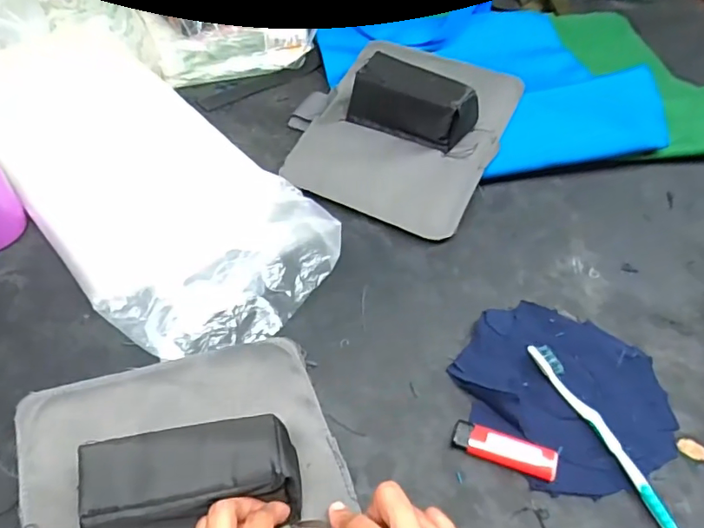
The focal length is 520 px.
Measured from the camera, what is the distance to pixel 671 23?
924mm

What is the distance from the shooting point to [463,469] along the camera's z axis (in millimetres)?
418

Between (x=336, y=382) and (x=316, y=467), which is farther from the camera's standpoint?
(x=336, y=382)

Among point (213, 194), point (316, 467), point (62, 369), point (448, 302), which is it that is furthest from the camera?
point (213, 194)

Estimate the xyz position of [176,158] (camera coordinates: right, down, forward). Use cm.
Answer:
(-20.6, -12.4, 61.5)

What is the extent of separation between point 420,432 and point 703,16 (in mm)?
922

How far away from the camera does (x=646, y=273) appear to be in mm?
550

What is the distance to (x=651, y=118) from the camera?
63.6cm

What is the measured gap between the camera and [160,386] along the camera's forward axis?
0.425 m

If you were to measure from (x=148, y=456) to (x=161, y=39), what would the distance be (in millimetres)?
553

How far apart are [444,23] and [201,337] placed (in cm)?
57.0

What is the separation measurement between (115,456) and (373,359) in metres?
0.222

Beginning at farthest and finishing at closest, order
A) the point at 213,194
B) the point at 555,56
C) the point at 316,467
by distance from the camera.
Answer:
the point at 555,56 → the point at 213,194 → the point at 316,467

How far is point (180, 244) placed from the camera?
528 mm

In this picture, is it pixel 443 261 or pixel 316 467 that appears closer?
pixel 316 467

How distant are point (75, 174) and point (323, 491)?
1.419ft

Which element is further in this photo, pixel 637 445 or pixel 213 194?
pixel 213 194

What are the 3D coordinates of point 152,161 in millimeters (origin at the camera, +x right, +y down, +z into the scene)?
(-232, -118, 608)

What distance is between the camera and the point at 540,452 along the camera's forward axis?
41.4 centimetres

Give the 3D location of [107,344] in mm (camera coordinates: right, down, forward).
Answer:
(-221, 73, 474)

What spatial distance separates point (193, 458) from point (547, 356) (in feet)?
0.988

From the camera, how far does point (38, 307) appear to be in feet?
1.608

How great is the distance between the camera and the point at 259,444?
0.360 metres
